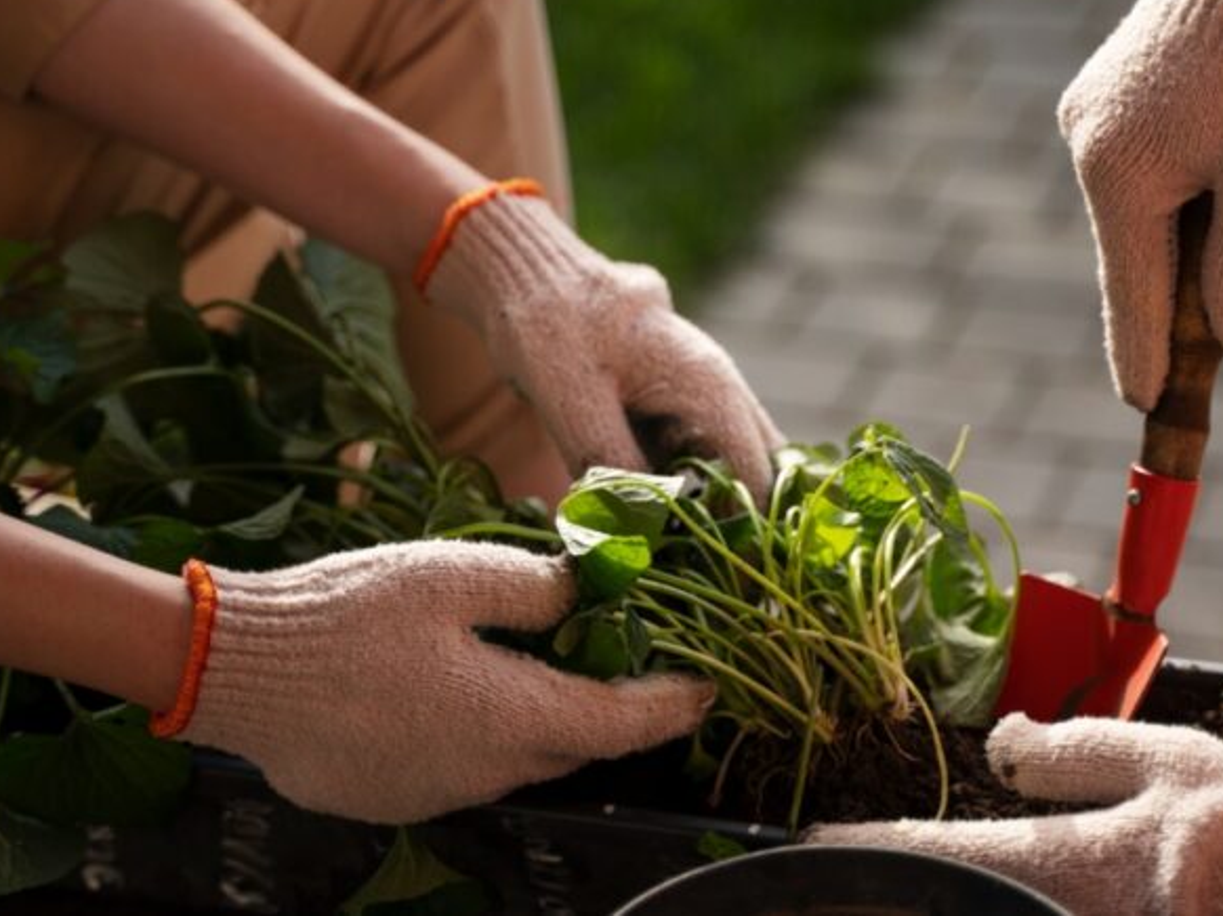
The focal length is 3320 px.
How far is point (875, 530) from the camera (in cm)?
134.8
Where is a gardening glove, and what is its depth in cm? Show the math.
Pixel: (404, 681)
Endpoints: (190, 664), (707, 702)
Apparent size = sqrt((707 - 190)**2 + (702 - 664)**2) = 518 px
Physical size ~ 19.3 cm
Depth = focal length * physical size / apparent size = 3320 * 19.3 / 518 = 123.7 cm
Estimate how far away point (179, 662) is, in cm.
123.6
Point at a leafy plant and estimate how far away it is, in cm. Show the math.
Pixel: (795, 593)
Endpoints: (581, 568), (1009, 618)
Apparent size = sqrt((1009 - 581)**2 + (618 - 568)**2) = 431 px
Physical size ~ 17.0 cm
Depth = focal length * physical size / apparent size = 3320 * 17.0 / 431 = 131.0 cm
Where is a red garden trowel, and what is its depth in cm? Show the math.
Pixel: (1154, 530)
Endpoints: (1053, 719), (1209, 194)
Apparent size = sqrt((1209 - 1053)**2 + (719 - 194)**2) = 548 px
Physical size ~ 21.8 cm
Depth = focal length * physical size / apparent size = 3320 * 21.8 / 548 = 132.1 cm
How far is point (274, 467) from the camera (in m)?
1.411
